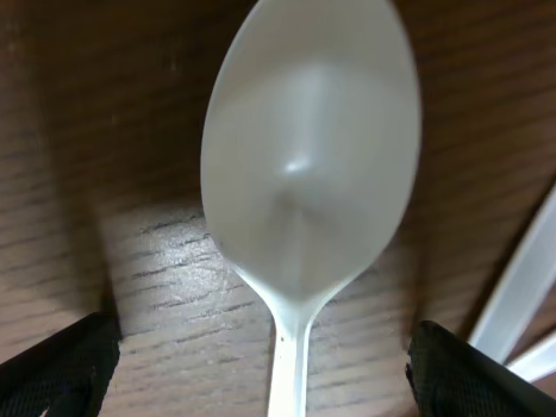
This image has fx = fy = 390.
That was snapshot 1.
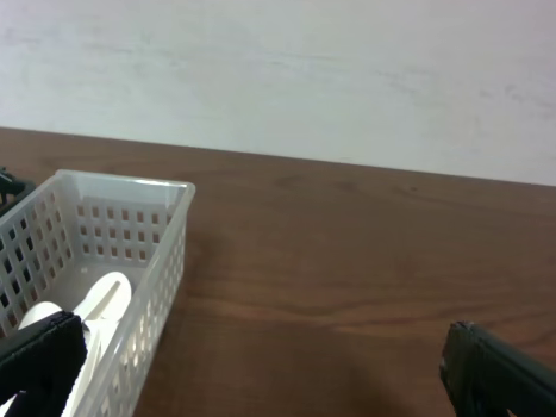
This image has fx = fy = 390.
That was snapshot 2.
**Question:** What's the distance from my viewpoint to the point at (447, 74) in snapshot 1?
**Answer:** 7.3 cm

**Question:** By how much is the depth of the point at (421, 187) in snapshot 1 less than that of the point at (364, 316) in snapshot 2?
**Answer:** 26.2 cm

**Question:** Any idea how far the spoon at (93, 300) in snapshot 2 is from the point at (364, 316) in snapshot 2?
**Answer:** 23.1 cm

